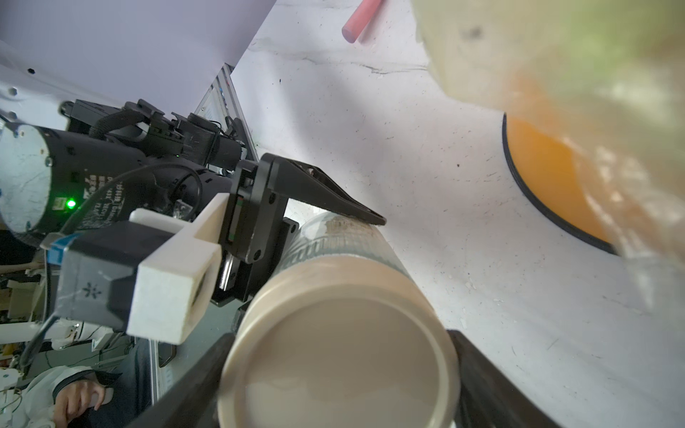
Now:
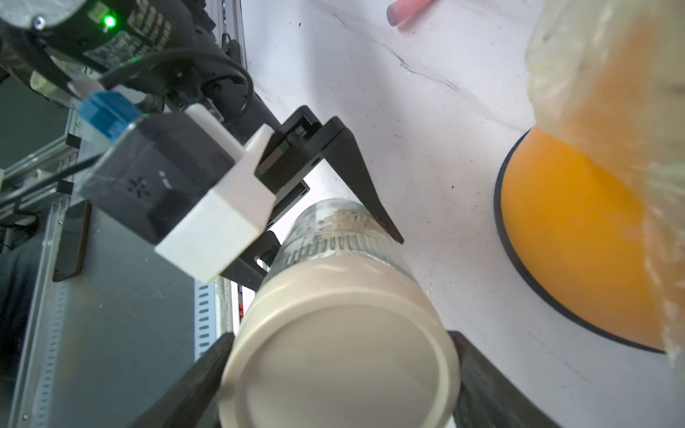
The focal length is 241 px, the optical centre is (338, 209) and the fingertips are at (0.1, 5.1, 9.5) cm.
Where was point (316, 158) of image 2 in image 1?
[270, 197]
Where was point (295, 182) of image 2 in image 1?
[269, 222]
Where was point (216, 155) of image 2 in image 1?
[153, 238]
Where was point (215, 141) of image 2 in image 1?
[156, 228]
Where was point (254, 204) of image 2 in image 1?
[190, 259]
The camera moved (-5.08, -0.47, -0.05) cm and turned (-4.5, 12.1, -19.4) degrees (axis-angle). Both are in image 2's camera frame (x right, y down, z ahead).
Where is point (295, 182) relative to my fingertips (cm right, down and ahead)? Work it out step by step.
Same point in image 1: (269, 222)
Lens distortion: small
Corrected for the turn = (269, 222) rotated by (4.5, -12.1, 19.4) degrees = (213, 169)
Disparity in x = 213 - 295 = -82 px
Pixels from centre = 213 - 338 = -125 px
Depth = (focal length · move right - pixels from centre · move ahead) / disparity = (241 · (-5.08) - (-125) · (-0.05)) / (-82) = (-1224.28 - 6.25) / (-82) = -1230.53 / (-82) = 15.0 cm
Right of the camera = (x - centre x) · depth / focal length = (295 - 338) · 15.0 / 241 = -2.7 cm
Down from the camera = (y - centre y) · depth / focal length = (182 - 209) · 15.0 / 241 = -1.7 cm
From the fingertips = (right, down, depth) - fingertips = (-2.7, -1.7, 15.0) - (0.1, 5.1, 9.5) = (-2.8, -6.8, 5.5) cm
Between the fingers? no
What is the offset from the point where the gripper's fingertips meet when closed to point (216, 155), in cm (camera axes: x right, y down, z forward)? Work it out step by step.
Same point in image 1: (153, 238)
Lens distortion: small
Corrected for the turn = (153, 238) rotated by (4.5, -12.1, 19.4) degrees = (59, 136)
Disparity in x = 59 - 216 = -157 px
Pixels from centre = 59 - 338 = -279 px
Depth = (focal length · move right - pixels from centre · move ahead) / disparity = (241 · (-5.08) - (-279) · (-0.05)) / (-157) = (-1224.28 - 13.95) / (-157) = -1238.23 / (-157) = 7.9 cm
Right of the camera ≈ -4.0 cm
Down from the camera ≈ -1.6 cm
From the fingertips = (right, down, depth) - fingertips = (-4.0, -1.6, 7.9) - (0.1, 5.1, 9.5) = (-4.1, -6.7, -1.6) cm
Between the fingers? no
